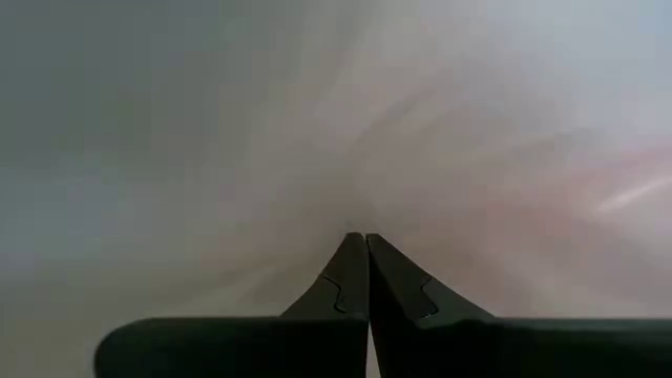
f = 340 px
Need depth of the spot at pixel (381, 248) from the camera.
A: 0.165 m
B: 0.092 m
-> B
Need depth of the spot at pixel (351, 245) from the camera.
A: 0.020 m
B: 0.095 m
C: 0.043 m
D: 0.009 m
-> B
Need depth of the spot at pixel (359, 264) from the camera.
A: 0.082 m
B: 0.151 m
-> A
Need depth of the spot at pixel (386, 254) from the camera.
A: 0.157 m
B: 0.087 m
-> B
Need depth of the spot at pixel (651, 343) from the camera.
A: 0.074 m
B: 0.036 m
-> B
